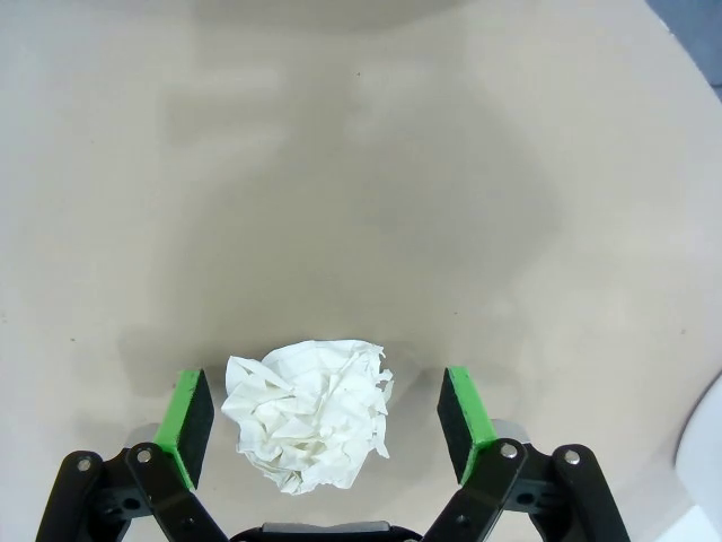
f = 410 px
Operator: Depth estimate for the surface at [578, 81], please. (Unit: mm)
Robot: Approximately 110 millimeters.
Operator: Are the camera and the surface at [627, 233] separated by more than 70 millimeters? (yes/no)
Robot: Yes.
Operator: Guess how far the smooth table at [361, 169] is from the lens. (Unit: mm)
Robot: Approximately 117 millimeters.
